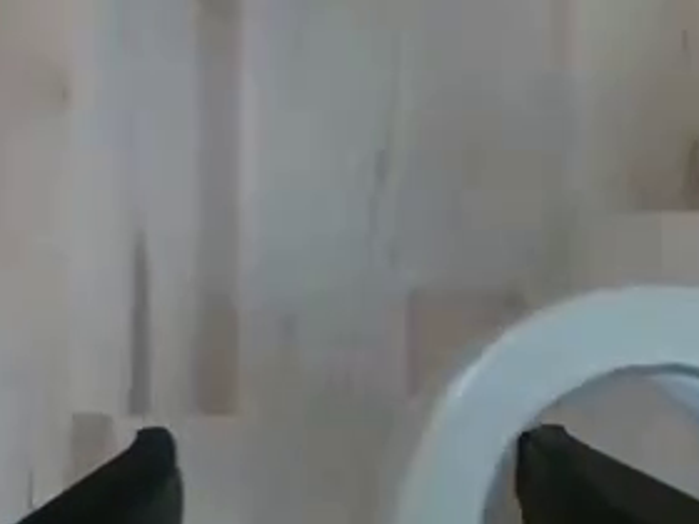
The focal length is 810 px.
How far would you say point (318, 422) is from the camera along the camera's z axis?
8.28 inches

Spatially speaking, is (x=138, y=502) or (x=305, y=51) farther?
(x=305, y=51)

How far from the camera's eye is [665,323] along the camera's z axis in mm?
188

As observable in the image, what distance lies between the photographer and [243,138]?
0.707 ft

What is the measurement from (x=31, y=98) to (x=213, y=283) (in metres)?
0.068

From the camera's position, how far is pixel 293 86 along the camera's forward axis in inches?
8.60

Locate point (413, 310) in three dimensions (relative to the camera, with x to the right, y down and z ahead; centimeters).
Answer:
(1.6, 1.3, 21.7)

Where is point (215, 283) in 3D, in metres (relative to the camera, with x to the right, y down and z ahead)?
(-0.035, 0.006, 0.211)

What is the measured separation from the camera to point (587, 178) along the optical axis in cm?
22.6

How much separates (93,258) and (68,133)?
0.110 ft

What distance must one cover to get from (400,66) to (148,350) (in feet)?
0.332

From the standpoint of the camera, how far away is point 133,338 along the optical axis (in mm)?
206

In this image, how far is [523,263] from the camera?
0.222 m

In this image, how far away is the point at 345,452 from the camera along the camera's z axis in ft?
0.690

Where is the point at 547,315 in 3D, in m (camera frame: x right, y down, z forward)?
(0.044, 0.012, 0.185)

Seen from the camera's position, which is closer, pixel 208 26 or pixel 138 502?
pixel 138 502

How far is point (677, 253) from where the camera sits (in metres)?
0.227

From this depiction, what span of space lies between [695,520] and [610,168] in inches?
6.39

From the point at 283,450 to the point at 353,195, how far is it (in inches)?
2.74

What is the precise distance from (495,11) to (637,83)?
43 mm
